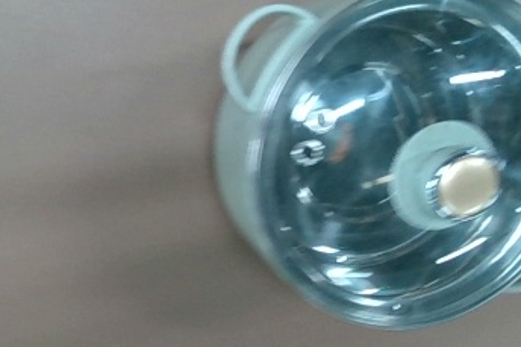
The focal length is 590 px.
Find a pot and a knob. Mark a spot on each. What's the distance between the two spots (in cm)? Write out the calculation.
Pot: at (405, 161), depth ~ 35.6 cm
Knob: at (468, 184), depth ~ 33.9 cm
Gap across the image ~ 3.4 cm
Depth gap = 35.6 - 33.9 = 1.7 cm
Total distance = sqrt(gap across the image**2 + depth gap**2) = sqrt(3.4**2 + 1.7**2) = 3.8 cm
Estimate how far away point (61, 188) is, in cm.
50.1
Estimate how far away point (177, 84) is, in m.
0.490
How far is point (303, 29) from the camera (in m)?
0.372
